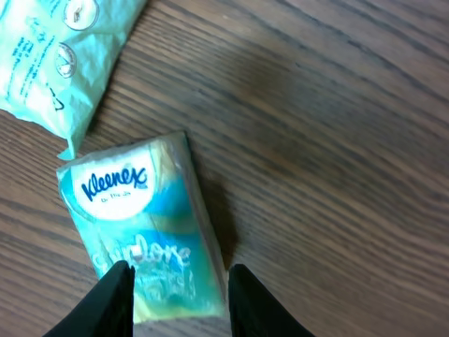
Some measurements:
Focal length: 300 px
<question>Which way should the glossy teal packet near (34, 48) slide to reach the nearer side edge of the photo, left or right?
(A) right
(B) left</question>
<answer>B</answer>
<question>On which side of the glossy teal packet near (34, 48), right or left as the camera sees it, should a brace go so it doesn't tip when the gripper pushes it sideways?
(A) left
(B) right</question>
<answer>A</answer>
<question>To slide the small white-and-teal tissue pack near (129, 187) away from the centre of the photo, which side of it should I push, right or left?
(A) right
(B) left</question>
<answer>A</answer>
<question>Viewed upside down, would the glossy teal packet near (34, 48) look lower in the photo than the small white-and-teal tissue pack near (129, 187)?
(A) no
(B) yes</question>
<answer>B</answer>
<question>Which side of the small white-and-teal tissue pack near (129, 187) would you tap to send it toward the middle of the picture, left or right?
(A) left
(B) right</question>
<answer>A</answer>
